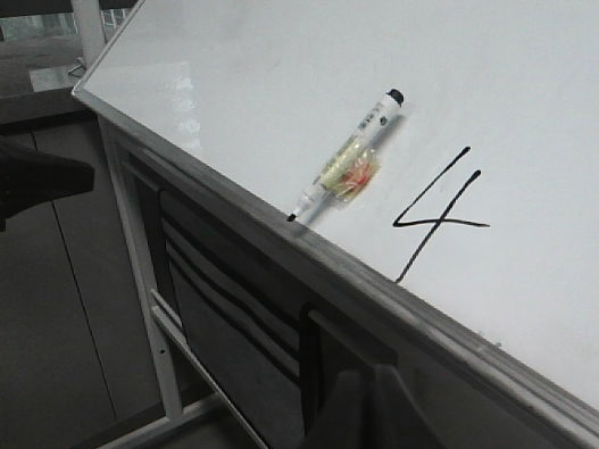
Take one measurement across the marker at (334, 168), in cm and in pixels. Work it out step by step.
True size ≈ 13.5 cm
Opposite edges: (289, 220), (400, 93)
Size in pixels = √((400 − 289)² + (220 − 93)²) = 169 px
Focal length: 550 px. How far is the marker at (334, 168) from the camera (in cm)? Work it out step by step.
Depth = focal length × true size / size in pixels = 550 × 13.5 / 169 = 43.9 cm
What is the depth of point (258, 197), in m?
0.503
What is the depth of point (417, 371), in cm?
39.7
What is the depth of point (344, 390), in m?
0.102
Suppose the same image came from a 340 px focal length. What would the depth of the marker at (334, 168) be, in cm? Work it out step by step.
Depth = focal length × true size / size in pixels = 340 × 13.5 / 169 = 27.2 cm
